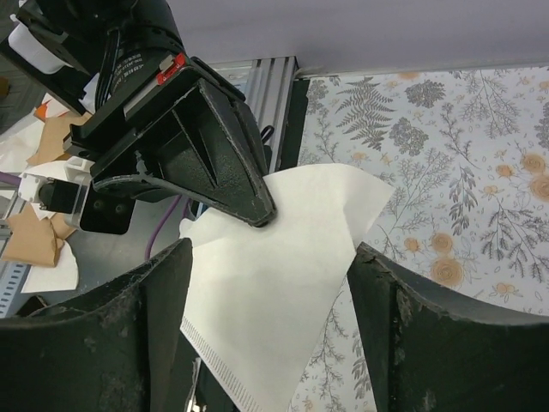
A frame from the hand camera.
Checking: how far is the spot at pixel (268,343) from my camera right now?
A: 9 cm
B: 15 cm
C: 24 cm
B: 15 cm
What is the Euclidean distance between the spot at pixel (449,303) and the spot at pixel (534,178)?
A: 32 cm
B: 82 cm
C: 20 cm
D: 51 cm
D: 51 cm
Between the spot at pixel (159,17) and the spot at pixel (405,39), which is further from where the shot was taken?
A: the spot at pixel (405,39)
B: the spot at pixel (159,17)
A: the spot at pixel (405,39)
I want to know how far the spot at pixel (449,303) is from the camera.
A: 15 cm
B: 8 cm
B: 8 cm
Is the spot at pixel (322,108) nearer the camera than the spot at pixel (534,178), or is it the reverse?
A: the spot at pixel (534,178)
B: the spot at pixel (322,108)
A: the spot at pixel (534,178)
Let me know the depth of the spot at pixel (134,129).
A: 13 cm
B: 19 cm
B: 19 cm
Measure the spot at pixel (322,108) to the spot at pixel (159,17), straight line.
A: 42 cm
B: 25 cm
A: 42 cm
